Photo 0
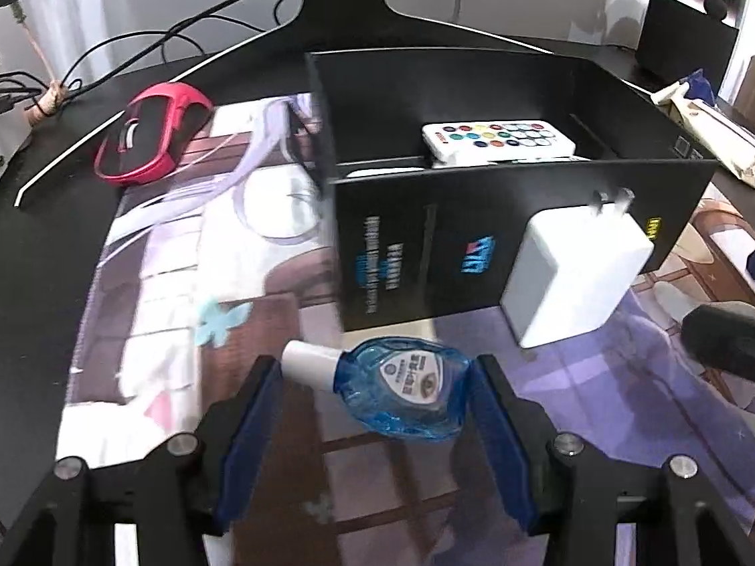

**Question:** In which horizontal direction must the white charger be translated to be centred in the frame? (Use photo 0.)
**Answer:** left

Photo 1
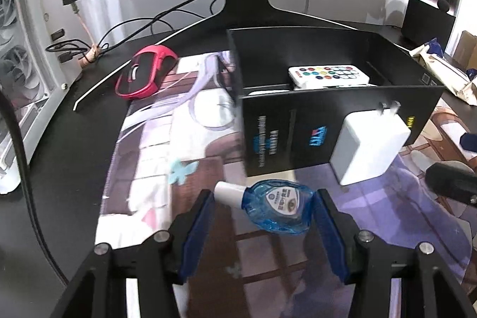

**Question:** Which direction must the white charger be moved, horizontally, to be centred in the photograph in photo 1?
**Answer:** left

